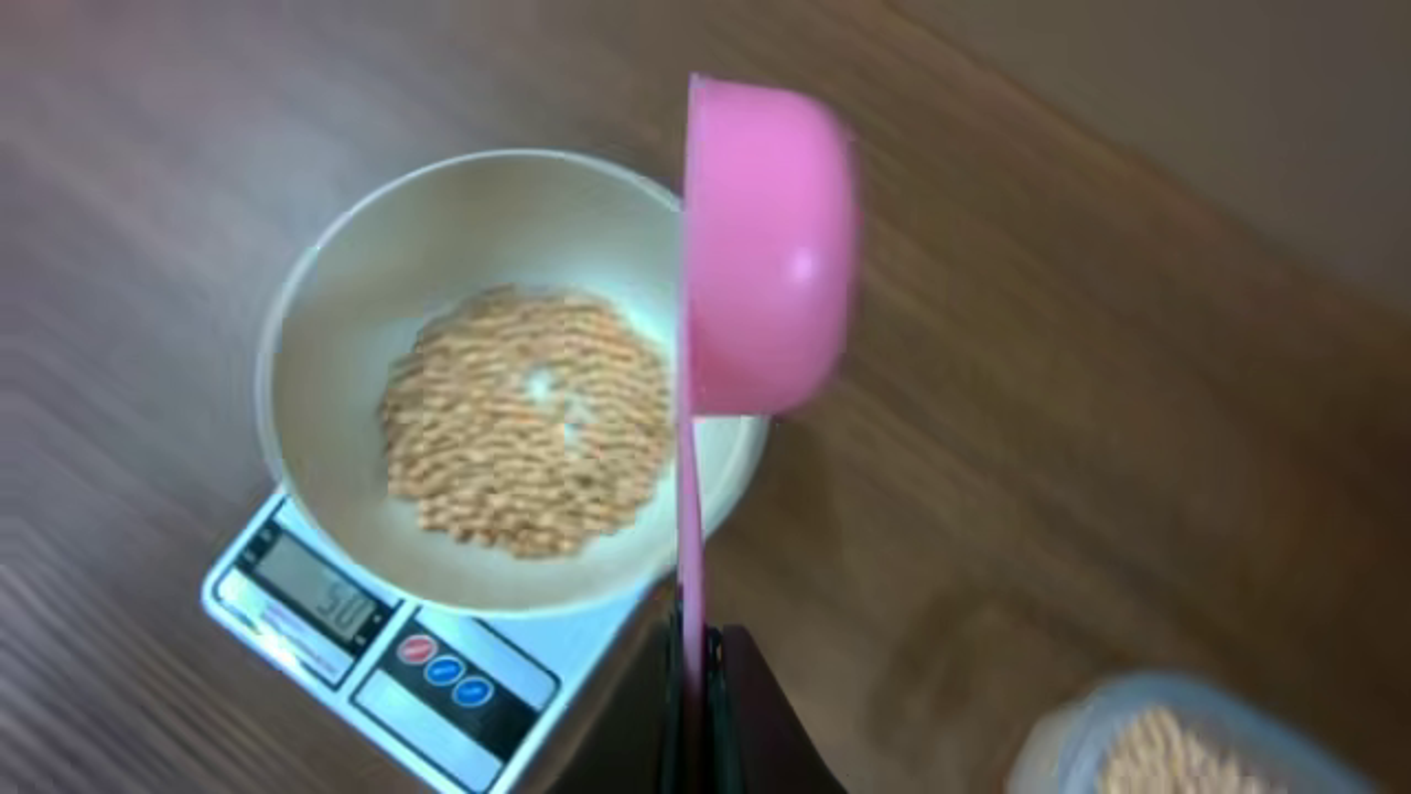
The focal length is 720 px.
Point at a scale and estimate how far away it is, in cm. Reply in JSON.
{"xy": [453, 684], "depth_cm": 28.6}
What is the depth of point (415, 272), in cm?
28.7
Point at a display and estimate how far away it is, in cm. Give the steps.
Position in the image: (292, 570)
Edges: (269, 549), (362, 623)
Size in the image = sqrt((362 - 269)**2 + (623 - 549)**2) = 119 px
Physical size ~ 5.0 cm
Depth = focal length * physical size / size in the image = 720 * 5.0 / 119 = 30.3 cm
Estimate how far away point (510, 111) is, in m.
0.390
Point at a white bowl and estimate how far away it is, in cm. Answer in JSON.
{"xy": [541, 219], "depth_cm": 29.2}
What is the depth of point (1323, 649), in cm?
35.0
